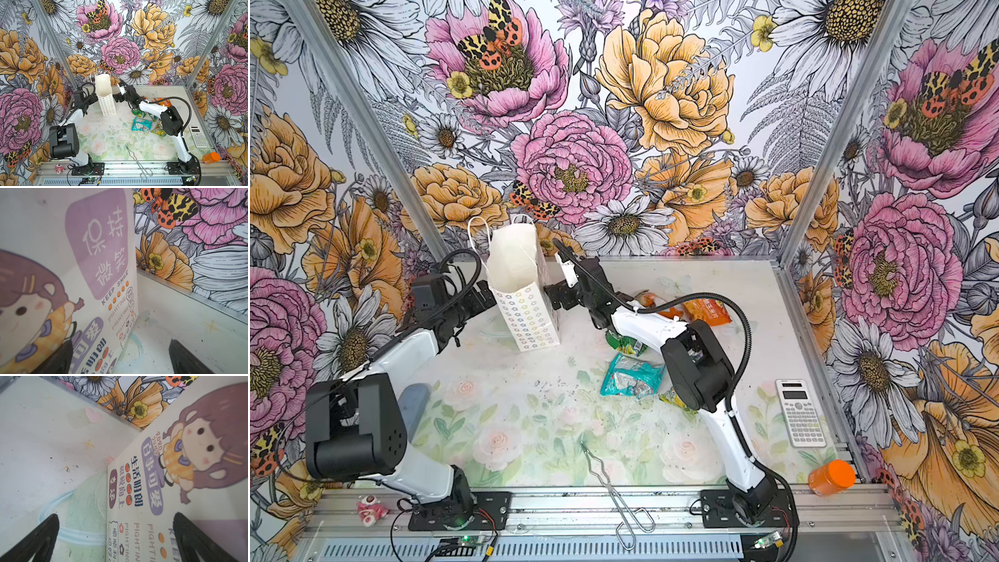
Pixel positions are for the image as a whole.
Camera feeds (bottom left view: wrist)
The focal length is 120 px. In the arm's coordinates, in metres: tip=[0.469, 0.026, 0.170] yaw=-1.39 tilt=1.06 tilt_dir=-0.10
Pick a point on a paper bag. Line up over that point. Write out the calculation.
Paper bag: pixel (208, 465)
Where the gripper would land: (77, 525)
Error right in the picture ~ 0.059 m
Error up in the picture ~ 0.037 m
Picture right, in the arm's axes = (cos(yaw), sin(yaw)) = (cos(-1.39), sin(-1.39)) = (0.180, -0.984)
Picture up, in the arm's axes = (-sin(yaw), cos(yaw)) = (0.984, 0.180)
Move = error right * picture right + error up * picture up = 0.059 * (0.180, -0.984) + 0.037 * (0.984, 0.180) = (0.047, -0.051) m
New position = tip + move = (0.469, 0.026) + (0.047, -0.051) = (0.516, -0.025) m
Length of the move = sqrt(0.047**2 + (-0.051)**2) = 0.069 m
Already lined up (within 0.02 m)? 0.069 >= 0.02, so no
